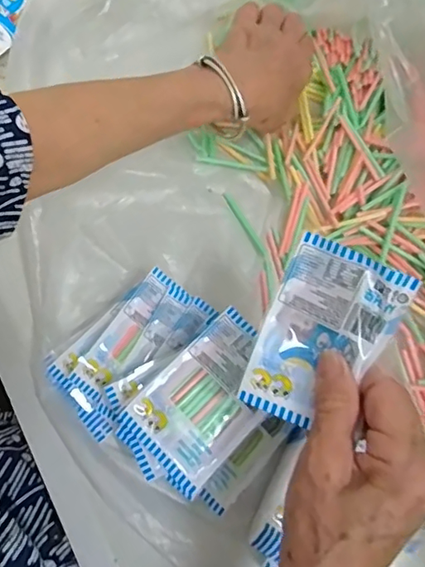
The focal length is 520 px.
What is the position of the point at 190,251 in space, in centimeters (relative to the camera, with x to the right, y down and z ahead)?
(-2.2, -2.7, 42.9)

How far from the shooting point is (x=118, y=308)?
0.381 meters

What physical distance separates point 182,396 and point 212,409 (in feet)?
0.069

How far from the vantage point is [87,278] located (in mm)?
403

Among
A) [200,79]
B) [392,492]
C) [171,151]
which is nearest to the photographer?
[392,492]

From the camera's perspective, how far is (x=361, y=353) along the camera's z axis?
293 mm

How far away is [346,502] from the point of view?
259 mm

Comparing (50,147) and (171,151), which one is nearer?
(50,147)

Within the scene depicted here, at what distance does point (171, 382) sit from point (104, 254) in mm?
123

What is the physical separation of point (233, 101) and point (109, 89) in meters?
0.089

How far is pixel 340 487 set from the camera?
0.868 ft

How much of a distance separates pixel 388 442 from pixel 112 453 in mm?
192

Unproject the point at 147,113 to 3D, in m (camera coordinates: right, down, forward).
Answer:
(-0.044, -0.110, 0.329)

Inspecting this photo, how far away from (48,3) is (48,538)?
1.306ft

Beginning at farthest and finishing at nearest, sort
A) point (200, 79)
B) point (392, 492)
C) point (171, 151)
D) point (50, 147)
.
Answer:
point (171, 151)
point (200, 79)
point (50, 147)
point (392, 492)

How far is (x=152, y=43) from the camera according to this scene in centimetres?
46.6

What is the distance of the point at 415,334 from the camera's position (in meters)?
0.424

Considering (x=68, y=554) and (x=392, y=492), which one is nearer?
(x=392, y=492)

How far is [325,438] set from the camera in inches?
10.83

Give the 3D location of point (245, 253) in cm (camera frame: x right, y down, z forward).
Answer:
(2.2, -2.6, 43.6)

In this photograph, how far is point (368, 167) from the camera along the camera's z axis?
447 mm

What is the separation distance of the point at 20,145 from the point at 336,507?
243mm
